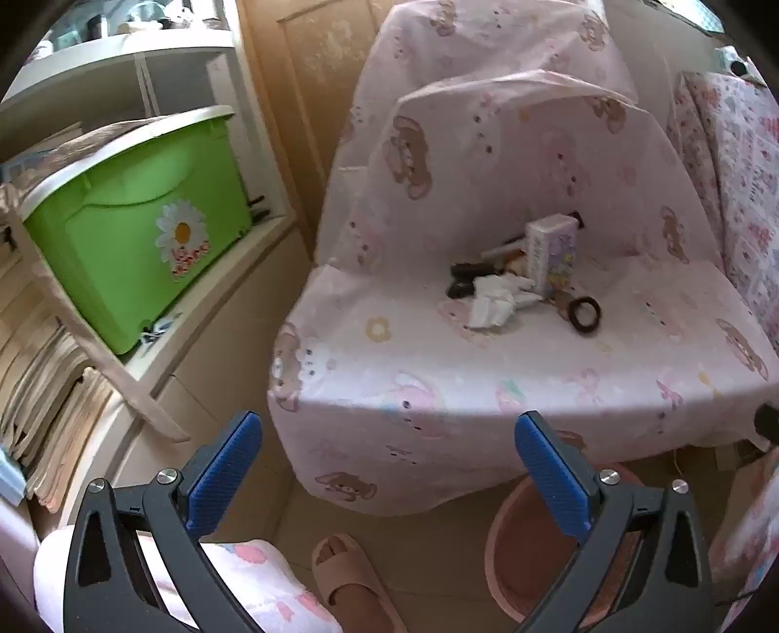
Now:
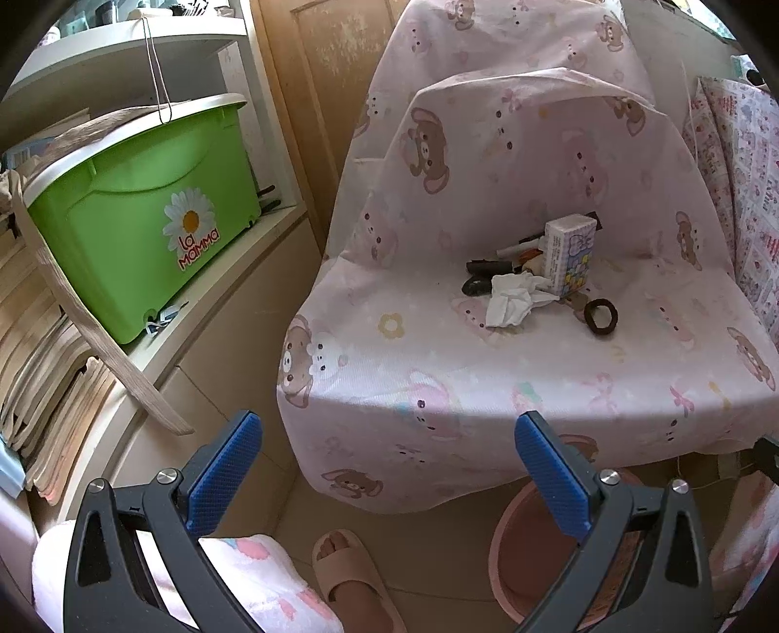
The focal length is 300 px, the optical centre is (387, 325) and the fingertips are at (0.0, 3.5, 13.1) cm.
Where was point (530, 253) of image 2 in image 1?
[513, 254]
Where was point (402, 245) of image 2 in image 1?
[388, 250]
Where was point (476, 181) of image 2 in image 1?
[458, 185]
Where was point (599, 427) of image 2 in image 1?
[586, 422]
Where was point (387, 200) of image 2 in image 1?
[372, 207]
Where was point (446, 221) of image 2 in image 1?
[431, 226]
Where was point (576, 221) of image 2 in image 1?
[556, 221]
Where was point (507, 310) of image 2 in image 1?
[490, 311]
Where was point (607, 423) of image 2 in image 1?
[593, 419]
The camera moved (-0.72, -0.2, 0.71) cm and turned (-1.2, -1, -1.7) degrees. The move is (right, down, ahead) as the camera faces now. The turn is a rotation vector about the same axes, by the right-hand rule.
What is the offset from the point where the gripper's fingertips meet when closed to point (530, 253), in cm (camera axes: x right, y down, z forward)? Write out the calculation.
Match in image 1: (513, 254)
Lens distortion: too large to triangulate
Estimated depth ≈ 28.9 cm
Right of the camera ≈ 15.4 cm
Down from the camera ≈ -7.7 cm
From the fingertips = (right, down, depth) - fingertips = (15.4, -7.7, 28.9) - (0.0, 3.5, 13.1) = (15.4, -11.2, 15.8) cm
If I closed now, would that point be between the fingertips? no
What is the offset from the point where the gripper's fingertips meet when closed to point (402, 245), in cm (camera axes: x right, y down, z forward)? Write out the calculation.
Match in image 1: (388, 250)
Lens distortion: small
Without the rotation = (388, 250) rotated by (1.2, 1, 1.7) degrees = (396, 243)
Parallax in x = 396 - 402 = -6 px, too small to triangulate
Estimated depth ≈ 32.9 cm
Right of the camera ≈ 1.8 cm
Down from the camera ≈ -9.0 cm
From the fingertips = (right, down, depth) - fingertips = (1.8, -9.0, 32.9) - (0.0, 3.5, 13.1) = (1.8, -12.5, 19.8) cm
If I closed now, would that point be between the fingertips? no
